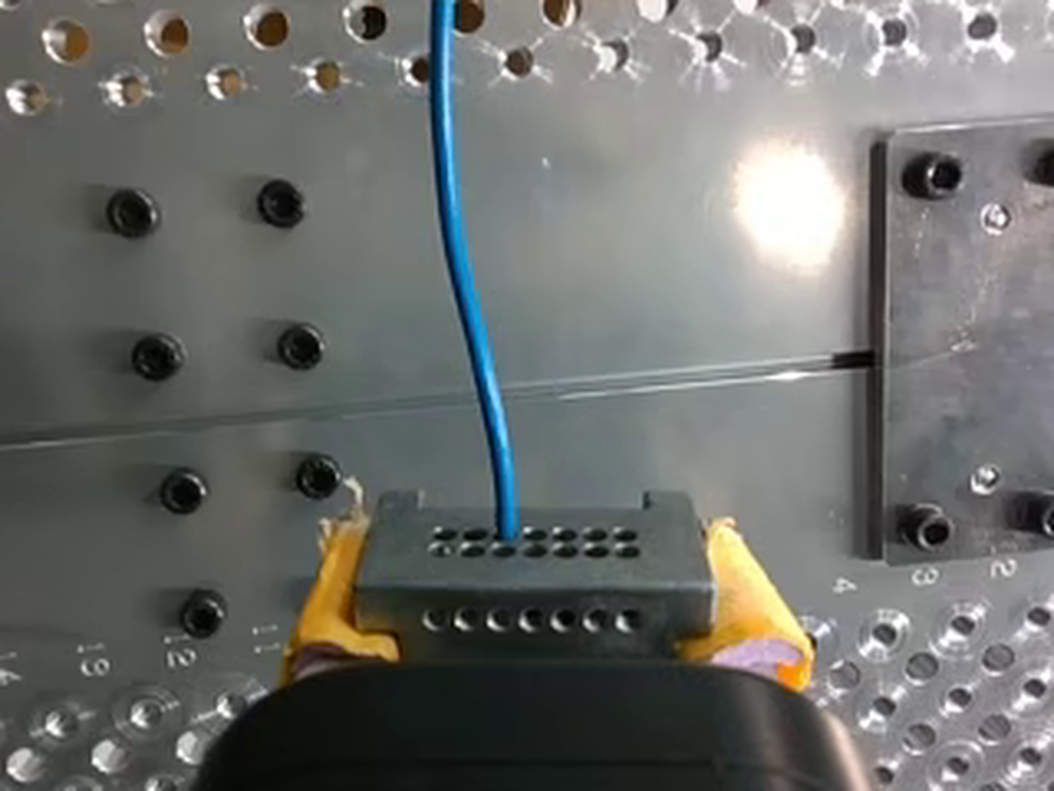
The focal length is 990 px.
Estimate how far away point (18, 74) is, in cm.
20.0
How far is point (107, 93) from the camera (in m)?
0.202
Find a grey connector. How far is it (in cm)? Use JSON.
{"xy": [531, 558], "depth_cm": 11.3}
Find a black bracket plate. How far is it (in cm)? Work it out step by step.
Position in the image: (989, 337)
Edges: (978, 554), (989, 122)
Size in pixels = sqrt((989 - 978)^2 + (554 - 122)^2) = 432 px
Actual size ≈ 9.9 cm
Depth = focal length * actual size / size in pixels = 990 * 9.9 / 432 = 22.7 cm
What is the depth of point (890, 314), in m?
0.224
